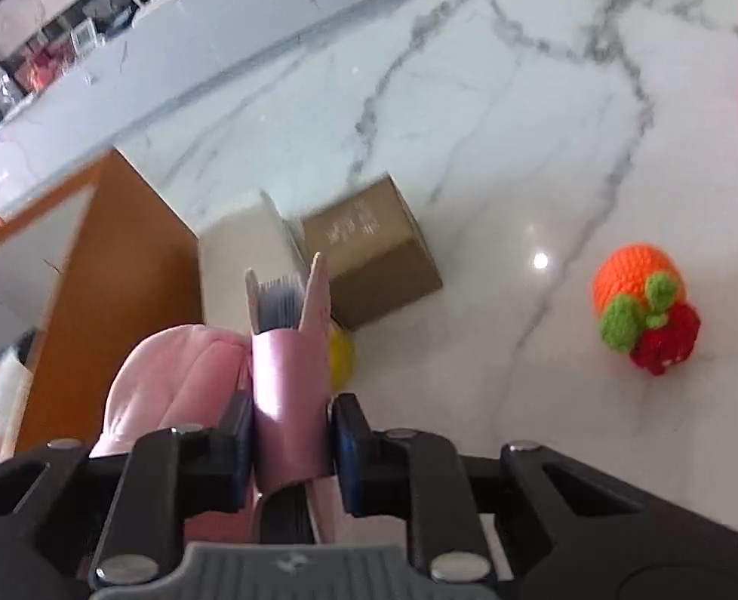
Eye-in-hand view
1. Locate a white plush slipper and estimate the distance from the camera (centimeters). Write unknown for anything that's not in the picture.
unknown
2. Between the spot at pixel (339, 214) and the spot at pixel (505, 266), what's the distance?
9.4 cm
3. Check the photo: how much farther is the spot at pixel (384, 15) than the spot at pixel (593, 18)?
15.4 cm
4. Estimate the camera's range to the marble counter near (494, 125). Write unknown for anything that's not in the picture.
36.6 cm
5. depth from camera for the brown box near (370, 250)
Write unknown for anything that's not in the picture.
28.2 cm
